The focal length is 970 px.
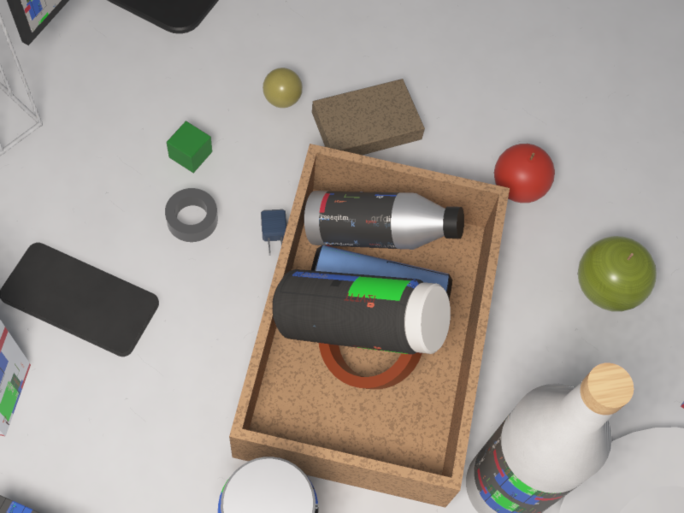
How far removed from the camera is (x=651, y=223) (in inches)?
40.24

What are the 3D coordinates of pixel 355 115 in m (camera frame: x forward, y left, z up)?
(1.026, -0.014, 0.149)

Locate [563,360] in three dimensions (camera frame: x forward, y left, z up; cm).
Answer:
(94.9, -21.7, -10.2)

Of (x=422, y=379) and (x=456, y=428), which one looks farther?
(x=422, y=379)

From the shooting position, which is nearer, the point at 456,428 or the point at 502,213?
the point at 456,428

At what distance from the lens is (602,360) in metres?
0.952

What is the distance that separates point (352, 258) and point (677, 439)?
0.348 meters

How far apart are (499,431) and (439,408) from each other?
0.493ft

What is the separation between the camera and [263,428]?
896mm

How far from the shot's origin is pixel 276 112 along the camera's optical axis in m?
1.049

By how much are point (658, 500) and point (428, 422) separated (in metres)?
0.222

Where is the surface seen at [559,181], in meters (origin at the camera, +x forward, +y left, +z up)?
(1.036, -0.233, 0.080)

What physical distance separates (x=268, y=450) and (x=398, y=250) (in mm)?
261

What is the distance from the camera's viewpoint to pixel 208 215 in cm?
96.9

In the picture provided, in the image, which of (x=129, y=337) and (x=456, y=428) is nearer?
(x=456, y=428)

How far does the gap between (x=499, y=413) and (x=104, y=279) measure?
1.323ft

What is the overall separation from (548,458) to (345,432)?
0.822 ft

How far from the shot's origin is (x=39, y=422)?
88.7 centimetres

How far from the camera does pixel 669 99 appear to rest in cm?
109.3

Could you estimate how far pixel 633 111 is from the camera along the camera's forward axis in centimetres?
108.2

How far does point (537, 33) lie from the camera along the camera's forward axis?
112.0cm
